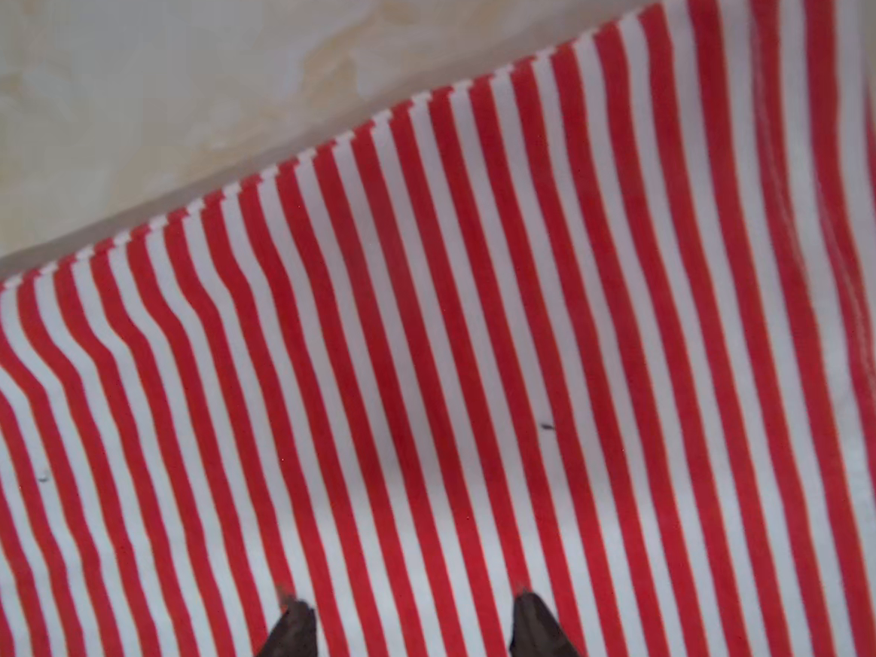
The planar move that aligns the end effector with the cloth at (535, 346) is 3.1 cm to the right and 3.1 cm up.
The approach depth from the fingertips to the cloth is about 4.6 cm.
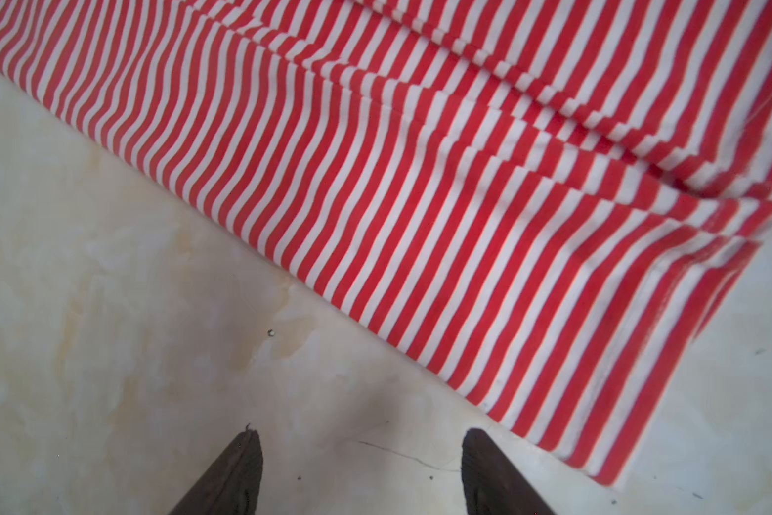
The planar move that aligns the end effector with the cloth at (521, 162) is 6.5 cm to the right and 6.4 cm up.
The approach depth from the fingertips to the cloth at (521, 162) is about 6.8 cm.
